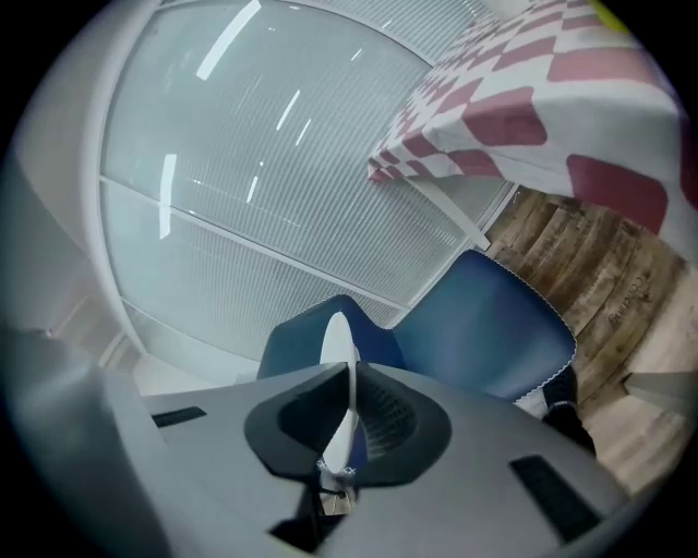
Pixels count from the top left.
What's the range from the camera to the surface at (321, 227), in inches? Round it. About 31 in.
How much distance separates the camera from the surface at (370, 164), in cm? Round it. About 62 cm.
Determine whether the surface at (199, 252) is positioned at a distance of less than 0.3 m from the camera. No.
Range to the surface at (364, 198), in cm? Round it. About 72 cm.
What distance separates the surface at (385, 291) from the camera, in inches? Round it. About 41 in.
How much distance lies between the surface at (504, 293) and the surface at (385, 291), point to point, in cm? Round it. About 74 cm.
